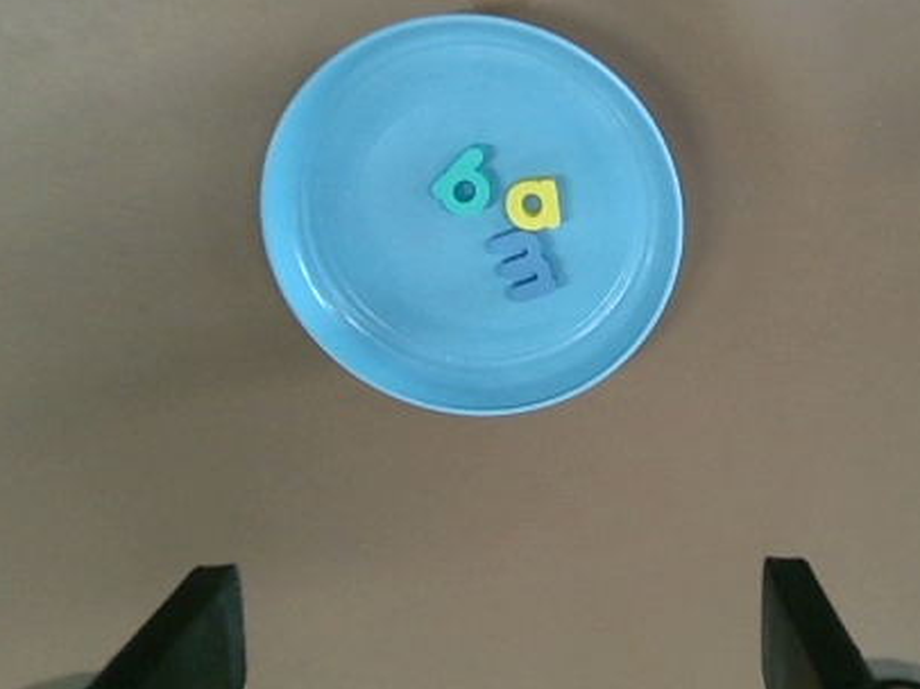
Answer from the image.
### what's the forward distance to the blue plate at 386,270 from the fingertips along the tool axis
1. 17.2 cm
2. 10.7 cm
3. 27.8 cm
3. 27.8 cm

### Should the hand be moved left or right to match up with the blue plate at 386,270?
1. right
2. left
2. left

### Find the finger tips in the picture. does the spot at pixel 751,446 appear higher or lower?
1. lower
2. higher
2. higher

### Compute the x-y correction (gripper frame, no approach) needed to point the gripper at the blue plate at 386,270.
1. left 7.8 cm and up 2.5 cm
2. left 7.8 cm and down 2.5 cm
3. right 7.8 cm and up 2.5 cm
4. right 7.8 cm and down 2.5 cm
1. left 7.8 cm and up 2.5 cm

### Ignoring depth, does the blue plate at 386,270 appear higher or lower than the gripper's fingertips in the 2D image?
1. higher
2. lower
1. higher

